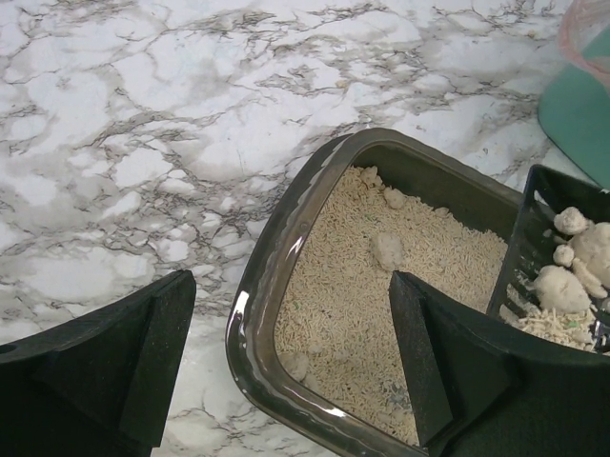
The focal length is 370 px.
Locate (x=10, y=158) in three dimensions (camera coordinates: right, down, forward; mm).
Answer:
(-303, -76, 376)

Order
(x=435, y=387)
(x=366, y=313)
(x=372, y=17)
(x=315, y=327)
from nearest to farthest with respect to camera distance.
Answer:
1. (x=435, y=387)
2. (x=315, y=327)
3. (x=366, y=313)
4. (x=372, y=17)

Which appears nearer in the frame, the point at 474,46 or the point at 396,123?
the point at 396,123

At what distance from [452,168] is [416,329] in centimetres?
22.6

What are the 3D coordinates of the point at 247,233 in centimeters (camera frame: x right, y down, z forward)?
(-6.1, 0.1, 37.8)

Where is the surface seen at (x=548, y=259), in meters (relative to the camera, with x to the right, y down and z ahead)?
(0.134, 0.015, 0.206)

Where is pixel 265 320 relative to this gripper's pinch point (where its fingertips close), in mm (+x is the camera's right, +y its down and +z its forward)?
(-22, 40, 101)

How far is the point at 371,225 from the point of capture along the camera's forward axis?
385mm

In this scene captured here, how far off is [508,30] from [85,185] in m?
0.541

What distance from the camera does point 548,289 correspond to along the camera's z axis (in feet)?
0.649

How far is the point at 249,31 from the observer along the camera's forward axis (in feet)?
1.452

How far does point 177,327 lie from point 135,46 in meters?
0.412

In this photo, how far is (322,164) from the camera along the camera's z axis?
0.290m

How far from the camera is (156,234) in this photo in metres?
0.369

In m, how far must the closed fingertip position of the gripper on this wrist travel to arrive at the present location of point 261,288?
0.122

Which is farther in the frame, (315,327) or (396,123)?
(396,123)

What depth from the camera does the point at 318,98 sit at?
427 mm

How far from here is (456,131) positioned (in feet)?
1.415

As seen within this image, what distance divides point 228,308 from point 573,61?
0.395 m

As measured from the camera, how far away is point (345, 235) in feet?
1.235

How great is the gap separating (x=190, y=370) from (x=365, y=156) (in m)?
0.255

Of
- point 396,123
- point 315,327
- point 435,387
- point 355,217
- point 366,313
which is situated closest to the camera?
point 435,387

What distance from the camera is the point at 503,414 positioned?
0.066 metres

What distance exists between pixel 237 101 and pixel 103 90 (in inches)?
5.76

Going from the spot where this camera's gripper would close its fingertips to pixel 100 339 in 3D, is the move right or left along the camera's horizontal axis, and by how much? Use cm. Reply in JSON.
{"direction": "left", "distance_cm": 3.9}

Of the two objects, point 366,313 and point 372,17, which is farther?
point 372,17

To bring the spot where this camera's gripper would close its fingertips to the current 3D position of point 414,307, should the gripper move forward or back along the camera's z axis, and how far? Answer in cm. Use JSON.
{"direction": "back", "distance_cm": 3.2}
